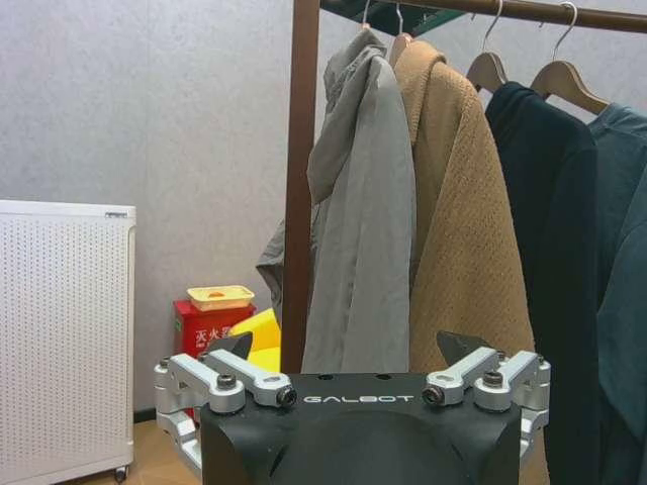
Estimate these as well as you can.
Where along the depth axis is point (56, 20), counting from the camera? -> 115.2 centimeters
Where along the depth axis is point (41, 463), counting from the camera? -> 102.3 centimeters
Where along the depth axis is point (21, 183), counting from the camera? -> 116.0 centimeters
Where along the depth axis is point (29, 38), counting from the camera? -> 112.9 centimeters
